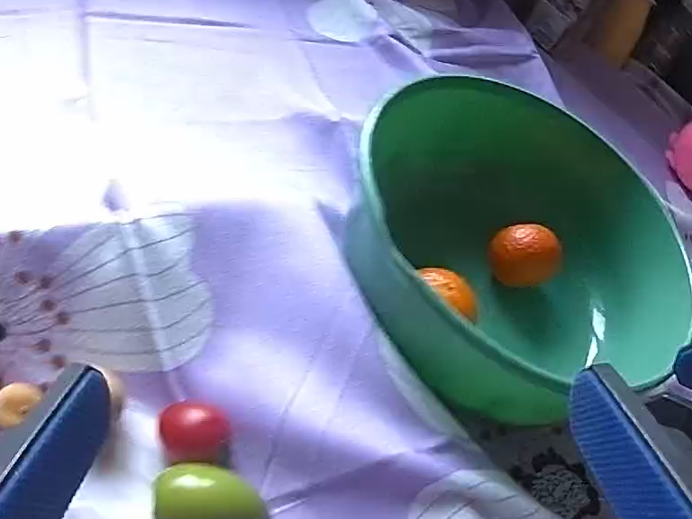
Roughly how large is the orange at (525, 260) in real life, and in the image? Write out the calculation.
Physical span ≈ 3.7 cm
Opposite edges: (525, 223), (525, 286)
Span in pixels = 286 − 223 = 63 px
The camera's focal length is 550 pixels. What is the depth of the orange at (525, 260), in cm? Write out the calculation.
Distance = focal length × physical span ÷ span in pixels = 550 × 3.7 ÷ 63 = 32.3 cm
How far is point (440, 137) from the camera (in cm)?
33.2
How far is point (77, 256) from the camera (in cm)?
21.8
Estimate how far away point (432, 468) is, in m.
0.20
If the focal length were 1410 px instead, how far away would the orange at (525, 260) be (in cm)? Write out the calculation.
Distance = focal length × physical span ÷ span in pixels = 1410 × 3.7 ÷ 63 = 82.8 cm
